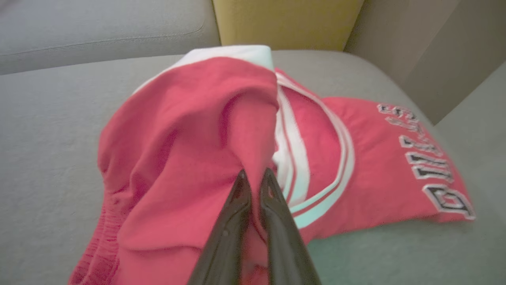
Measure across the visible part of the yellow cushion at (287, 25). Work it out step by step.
Actual size ~ 31.2 cm
Endpoints: (218, 25), (353, 25)
Apparent size = 353 - 218 = 135 px
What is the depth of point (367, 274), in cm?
15.8
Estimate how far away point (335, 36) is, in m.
0.451
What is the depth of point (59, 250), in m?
0.147
